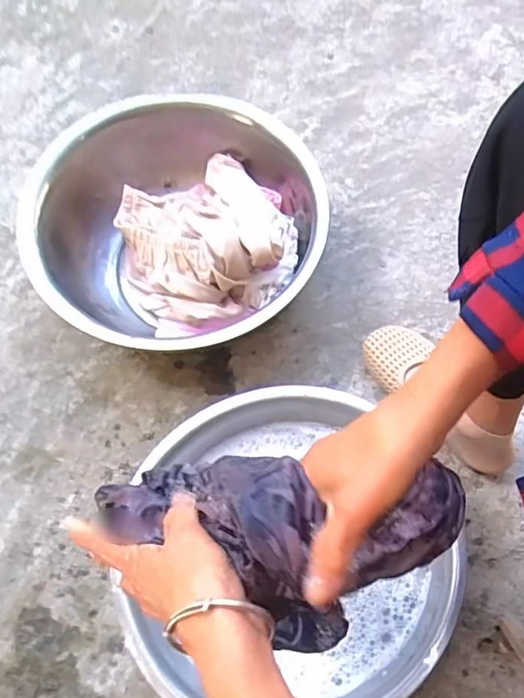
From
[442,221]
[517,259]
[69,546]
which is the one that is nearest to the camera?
[517,259]

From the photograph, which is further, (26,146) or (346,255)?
(26,146)

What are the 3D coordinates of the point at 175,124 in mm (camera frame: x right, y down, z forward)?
(-104, -295, 835)

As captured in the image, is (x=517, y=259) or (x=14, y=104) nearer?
(x=517, y=259)

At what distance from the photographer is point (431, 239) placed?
0.823 m

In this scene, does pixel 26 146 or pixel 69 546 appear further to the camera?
pixel 26 146

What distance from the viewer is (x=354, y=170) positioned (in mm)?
897

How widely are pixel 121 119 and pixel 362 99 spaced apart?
0.404m

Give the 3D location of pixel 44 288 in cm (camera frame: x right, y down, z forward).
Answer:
(-23.8, -5.6, 68.8)

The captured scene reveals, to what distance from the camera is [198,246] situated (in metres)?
0.688

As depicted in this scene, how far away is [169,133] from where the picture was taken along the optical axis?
2.773ft

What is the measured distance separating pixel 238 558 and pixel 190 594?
0.035 metres

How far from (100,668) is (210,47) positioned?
3.288ft

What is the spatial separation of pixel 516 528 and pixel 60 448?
605 millimetres

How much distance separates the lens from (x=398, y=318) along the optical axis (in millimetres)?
765

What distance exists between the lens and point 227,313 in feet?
2.298

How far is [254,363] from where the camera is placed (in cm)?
75.5

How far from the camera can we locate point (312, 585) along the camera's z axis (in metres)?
0.274

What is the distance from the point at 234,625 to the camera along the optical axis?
0.826 ft

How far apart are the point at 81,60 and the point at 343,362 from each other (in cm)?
71.7

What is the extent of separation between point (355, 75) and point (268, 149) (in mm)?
302

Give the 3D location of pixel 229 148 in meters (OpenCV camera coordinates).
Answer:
(-0.032, -0.278, 0.859)

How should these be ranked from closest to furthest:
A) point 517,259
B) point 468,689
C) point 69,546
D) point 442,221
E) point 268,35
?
point 517,259, point 468,689, point 69,546, point 442,221, point 268,35
